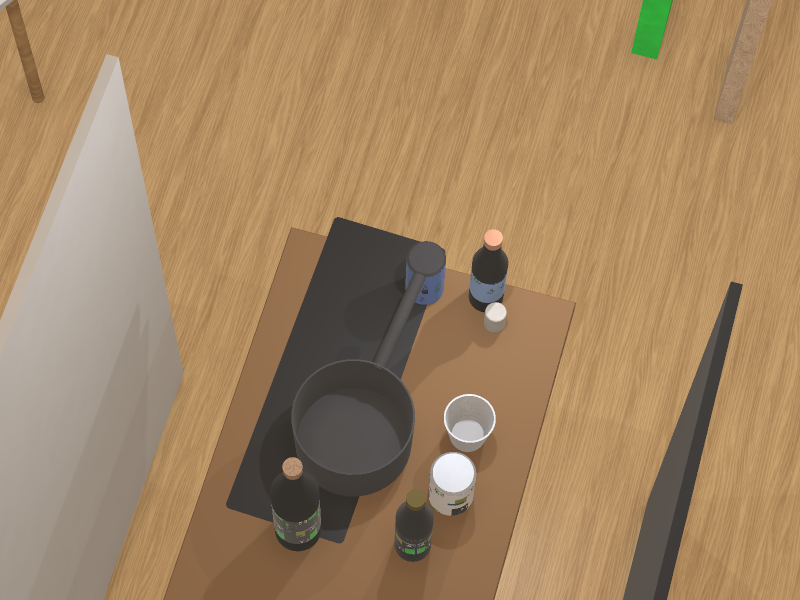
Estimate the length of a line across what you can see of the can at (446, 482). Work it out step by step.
True size ~ 7.2 cm
Edge pixels: (429, 481), (474, 486)
Apparent size = sqrt((474 - 429)**2 + (486 - 481)**2) = 45 px
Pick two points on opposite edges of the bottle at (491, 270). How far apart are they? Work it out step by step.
True size ~ 5.8 cm
Edge pixels: (471, 268), (506, 272)
Apparent size = sqrt((506 - 471)**2 + (272 - 268)**2) = 35 px
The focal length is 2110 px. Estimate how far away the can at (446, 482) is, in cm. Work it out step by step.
Distance = focal length * true size / apparent size = 2110 * 7.2 / 45 = 337.6 cm
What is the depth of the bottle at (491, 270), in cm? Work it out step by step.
Distance = focal length * true size / apparent size = 2110 * 5.8 / 35 = 349.7 cm
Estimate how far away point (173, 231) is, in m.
4.643
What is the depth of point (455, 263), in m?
4.622
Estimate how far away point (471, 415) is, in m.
3.507
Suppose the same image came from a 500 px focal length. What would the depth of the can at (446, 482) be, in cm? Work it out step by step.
Distance = focal length * true size / apparent size = 500 * 7.2 / 45 = 80.0 cm
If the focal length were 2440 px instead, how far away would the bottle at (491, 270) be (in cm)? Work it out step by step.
Distance = focal length * true size / apparent size = 2440 * 5.8 / 35 = 404.3 cm
